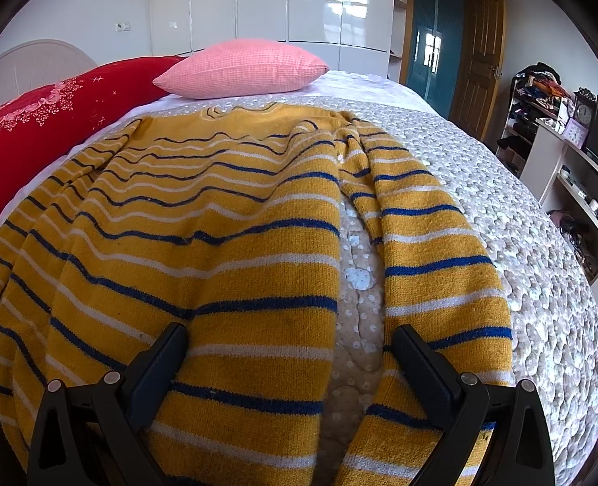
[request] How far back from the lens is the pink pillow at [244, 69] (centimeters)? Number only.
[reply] 43.0
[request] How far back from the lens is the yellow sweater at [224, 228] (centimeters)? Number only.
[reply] 13.8
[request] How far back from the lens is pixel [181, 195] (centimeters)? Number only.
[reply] 16.9
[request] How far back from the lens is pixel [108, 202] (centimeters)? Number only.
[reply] 16.2
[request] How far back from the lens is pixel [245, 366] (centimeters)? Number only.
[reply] 8.1
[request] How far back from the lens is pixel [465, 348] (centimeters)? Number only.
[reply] 8.6
